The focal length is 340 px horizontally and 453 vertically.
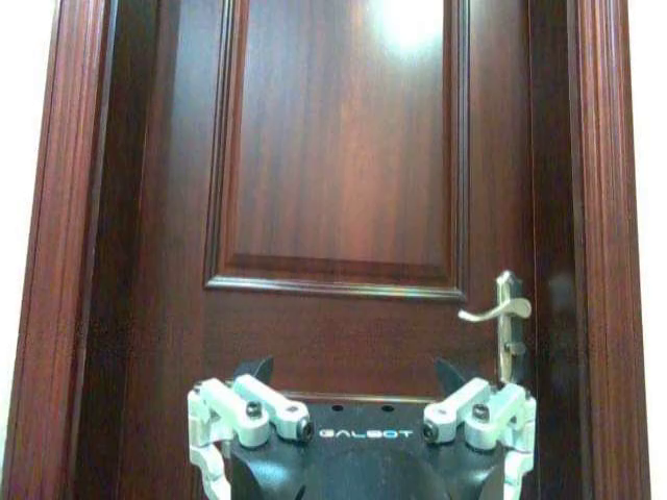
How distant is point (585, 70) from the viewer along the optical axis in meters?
0.505

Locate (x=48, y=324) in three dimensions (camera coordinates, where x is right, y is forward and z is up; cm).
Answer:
(-37.7, 44.1, -6.8)

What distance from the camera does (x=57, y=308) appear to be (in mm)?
444

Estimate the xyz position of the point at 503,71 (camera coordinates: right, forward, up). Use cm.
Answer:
(29.5, 60.8, 24.6)

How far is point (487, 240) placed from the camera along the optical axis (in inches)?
22.97

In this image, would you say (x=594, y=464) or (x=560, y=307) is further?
(x=560, y=307)

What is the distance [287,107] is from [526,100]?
0.424 metres

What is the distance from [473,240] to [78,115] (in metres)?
0.613

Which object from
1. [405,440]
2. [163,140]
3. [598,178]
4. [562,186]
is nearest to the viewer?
[405,440]

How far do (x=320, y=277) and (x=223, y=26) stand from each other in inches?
14.56

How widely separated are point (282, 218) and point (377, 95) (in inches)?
9.10

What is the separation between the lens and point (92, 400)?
466 mm

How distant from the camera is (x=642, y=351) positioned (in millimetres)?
455

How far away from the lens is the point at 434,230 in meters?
0.582

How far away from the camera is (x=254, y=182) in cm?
57.6

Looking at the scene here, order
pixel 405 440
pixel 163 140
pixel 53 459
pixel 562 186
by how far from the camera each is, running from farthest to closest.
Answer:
pixel 163 140
pixel 562 186
pixel 53 459
pixel 405 440

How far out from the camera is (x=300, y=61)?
59.5 cm

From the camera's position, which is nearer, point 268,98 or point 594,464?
point 594,464

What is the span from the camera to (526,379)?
0.557 m

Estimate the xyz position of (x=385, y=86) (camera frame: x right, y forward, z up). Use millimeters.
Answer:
(81, 598, 221)

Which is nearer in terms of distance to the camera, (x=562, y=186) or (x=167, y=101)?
(x=562, y=186)

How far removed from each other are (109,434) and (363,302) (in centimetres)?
41.0

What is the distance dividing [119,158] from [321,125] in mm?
314
